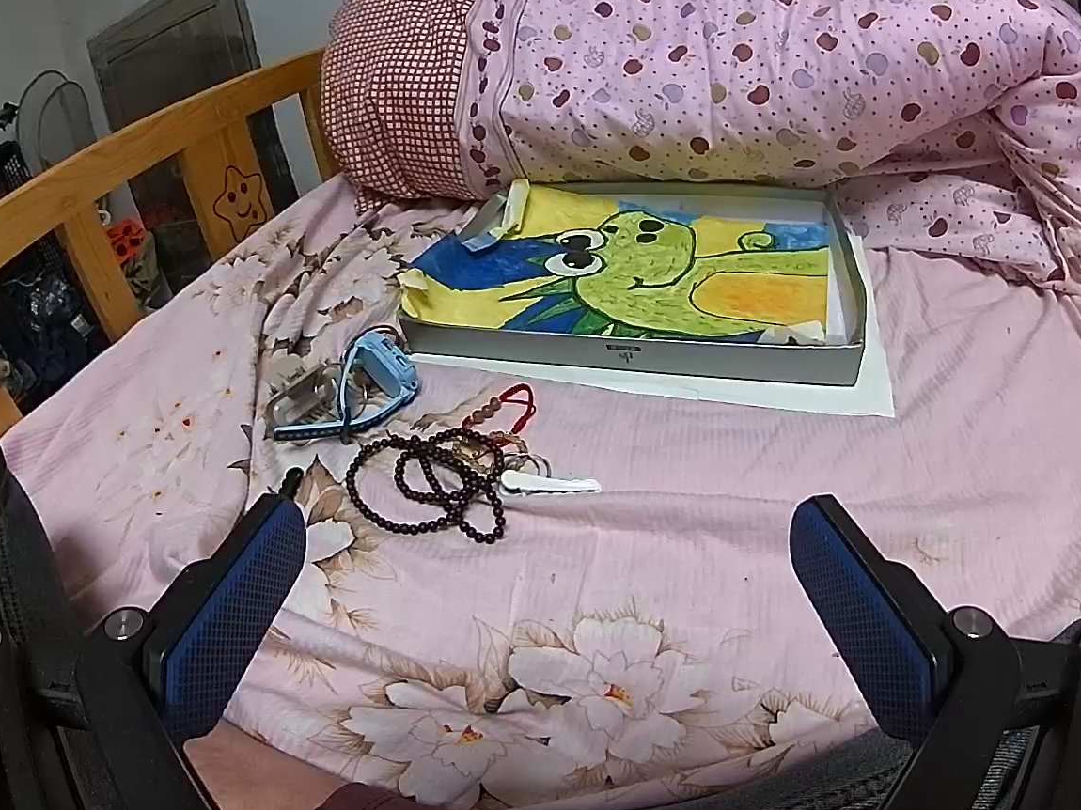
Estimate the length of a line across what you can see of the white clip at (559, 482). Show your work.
Physical size: about 5.6 cm
Edge pixels: (500, 482), (598, 482)
Size in the image = 598 - 500 = 98 px
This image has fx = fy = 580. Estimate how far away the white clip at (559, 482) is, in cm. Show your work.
Distance = focal length * physical size / size in the image = 580 * 5.6 / 98 = 33.1 cm
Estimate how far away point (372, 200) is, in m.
0.688
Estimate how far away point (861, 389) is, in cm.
34.5
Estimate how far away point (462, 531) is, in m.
0.301
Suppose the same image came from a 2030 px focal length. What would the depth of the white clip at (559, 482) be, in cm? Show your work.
Distance = focal length * physical size / size in the image = 2030 * 5.6 / 98 = 116.0 cm
